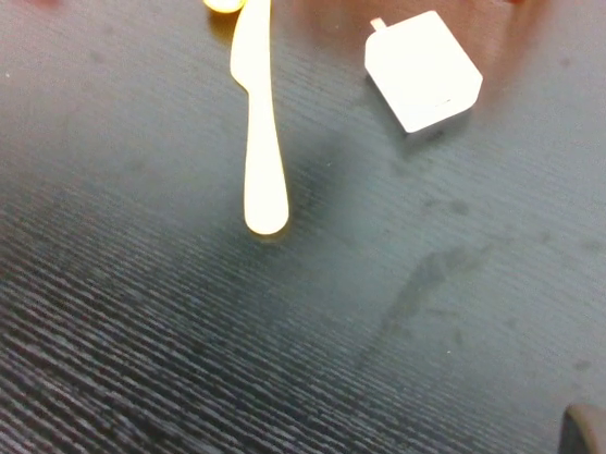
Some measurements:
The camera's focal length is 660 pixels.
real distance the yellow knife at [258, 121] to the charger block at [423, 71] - 9.7 cm
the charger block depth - 36.5 cm
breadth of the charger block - 5.0 cm
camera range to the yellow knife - 37.9 cm
